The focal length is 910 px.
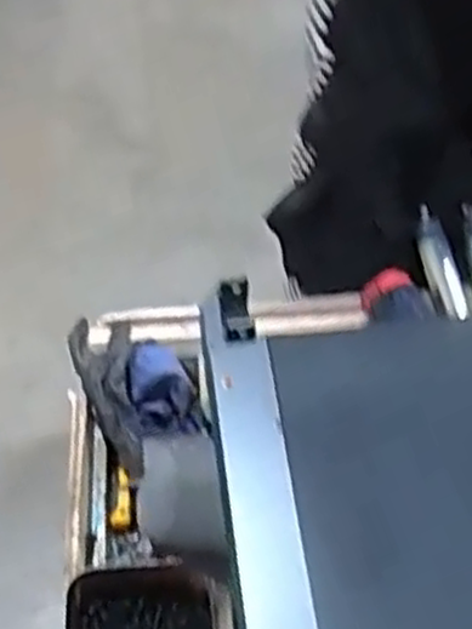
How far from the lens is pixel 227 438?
0.56m

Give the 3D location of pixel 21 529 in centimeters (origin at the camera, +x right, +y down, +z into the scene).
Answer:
(-36.2, 36.1, 149.8)

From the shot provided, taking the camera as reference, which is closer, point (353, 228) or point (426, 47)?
point (426, 47)

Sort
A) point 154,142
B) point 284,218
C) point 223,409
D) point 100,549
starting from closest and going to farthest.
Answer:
1. point 223,409
2. point 100,549
3. point 284,218
4. point 154,142

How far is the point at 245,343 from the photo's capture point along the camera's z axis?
0.59 metres

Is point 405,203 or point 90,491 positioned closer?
point 90,491

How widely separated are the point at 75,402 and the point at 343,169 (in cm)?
36.3

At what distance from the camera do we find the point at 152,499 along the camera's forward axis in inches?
22.85

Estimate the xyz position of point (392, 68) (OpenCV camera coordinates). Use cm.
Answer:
(14.6, -23.0, 89.0)

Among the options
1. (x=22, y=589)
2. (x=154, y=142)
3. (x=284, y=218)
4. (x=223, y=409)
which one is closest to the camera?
(x=223, y=409)

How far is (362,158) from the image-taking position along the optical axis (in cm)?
93.3

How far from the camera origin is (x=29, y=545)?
1.47 meters

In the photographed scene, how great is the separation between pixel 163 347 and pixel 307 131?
0.28 meters

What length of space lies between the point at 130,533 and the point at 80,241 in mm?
1083

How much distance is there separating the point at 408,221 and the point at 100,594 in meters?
0.51

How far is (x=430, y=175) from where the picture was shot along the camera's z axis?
3.089 ft

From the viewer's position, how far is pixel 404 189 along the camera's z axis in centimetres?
96.9

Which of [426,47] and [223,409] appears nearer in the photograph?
[223,409]

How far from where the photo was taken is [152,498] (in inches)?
22.85

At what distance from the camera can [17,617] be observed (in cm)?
139.1

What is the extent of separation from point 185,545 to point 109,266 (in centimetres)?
128.1

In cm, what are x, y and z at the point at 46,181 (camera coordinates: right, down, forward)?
(-41.0, -28.7, 198.6)

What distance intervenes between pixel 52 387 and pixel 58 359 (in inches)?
2.57
